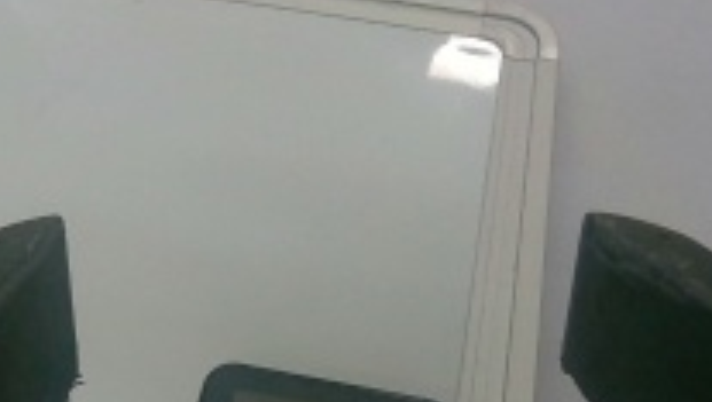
How far would I have to move to get from point x=280, y=80 to point x=572, y=152 in a straight line? Report lengths in inches. Roughly is fine. 4 inches.
Point x=280, y=80 closer than 4 inches to the lens? No.
How far away from the viewer does point x=572, y=152 sit? Report lengths in inches. Roughly is fine. 9 inches.
